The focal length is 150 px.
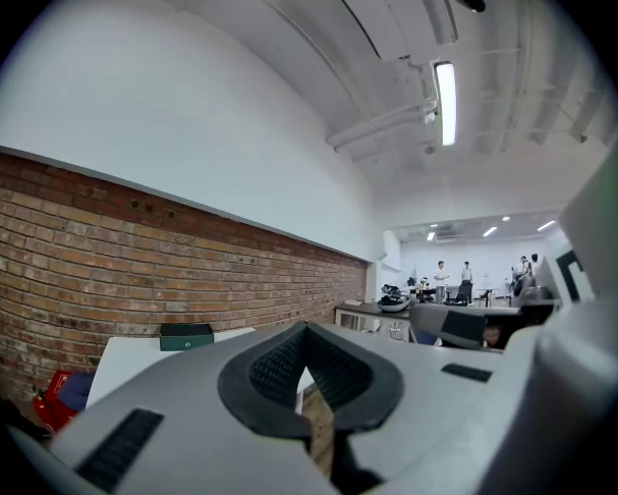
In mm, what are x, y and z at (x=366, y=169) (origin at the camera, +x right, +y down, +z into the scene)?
(1151, -1565, 2807)

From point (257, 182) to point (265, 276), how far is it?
0.66 meters

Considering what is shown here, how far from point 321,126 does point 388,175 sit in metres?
2.03

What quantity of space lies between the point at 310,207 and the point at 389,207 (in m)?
2.47

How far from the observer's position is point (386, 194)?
315.1 centimetres

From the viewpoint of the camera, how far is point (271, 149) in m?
1.03

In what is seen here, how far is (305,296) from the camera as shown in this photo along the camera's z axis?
144.8 centimetres

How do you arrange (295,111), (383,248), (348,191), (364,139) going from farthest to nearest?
(383,248) > (348,191) > (364,139) > (295,111)

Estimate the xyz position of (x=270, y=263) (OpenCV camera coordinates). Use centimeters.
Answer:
(-29.3, 12.1, 114.4)

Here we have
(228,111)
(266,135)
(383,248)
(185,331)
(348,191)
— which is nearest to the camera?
(185,331)

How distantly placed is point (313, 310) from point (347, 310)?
541 mm

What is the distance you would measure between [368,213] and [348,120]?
1683 millimetres

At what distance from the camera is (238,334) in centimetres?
81.3

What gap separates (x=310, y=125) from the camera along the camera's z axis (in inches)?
59.22

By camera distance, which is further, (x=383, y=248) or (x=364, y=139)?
(x=383, y=248)

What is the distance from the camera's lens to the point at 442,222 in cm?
246.4

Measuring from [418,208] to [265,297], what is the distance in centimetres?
325.5

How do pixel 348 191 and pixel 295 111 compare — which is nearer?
pixel 295 111

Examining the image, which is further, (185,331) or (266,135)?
(266,135)

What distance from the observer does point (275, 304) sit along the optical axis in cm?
114.9

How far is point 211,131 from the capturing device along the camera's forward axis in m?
0.67

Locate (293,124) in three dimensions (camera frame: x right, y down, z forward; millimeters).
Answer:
(-144, -1202, 1265)

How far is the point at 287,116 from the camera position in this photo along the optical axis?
1.21 metres
